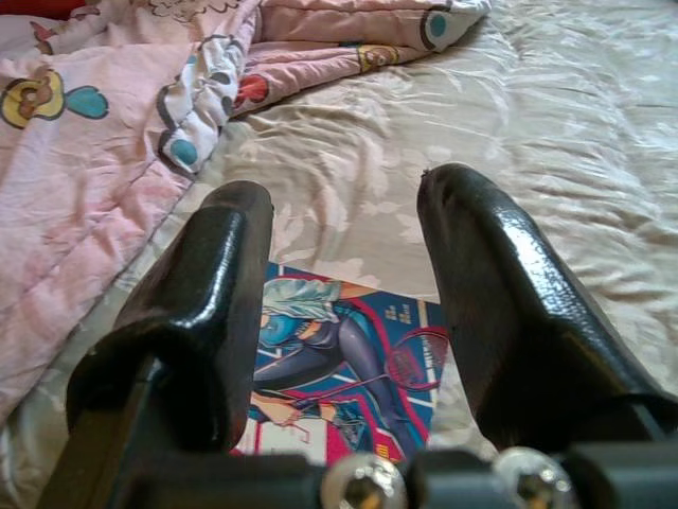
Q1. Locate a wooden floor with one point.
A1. I can't find the wooden floor in this picture.

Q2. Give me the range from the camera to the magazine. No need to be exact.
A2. 30 cm.

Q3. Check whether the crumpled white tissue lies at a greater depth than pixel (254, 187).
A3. I don't see a crumpled white tissue.

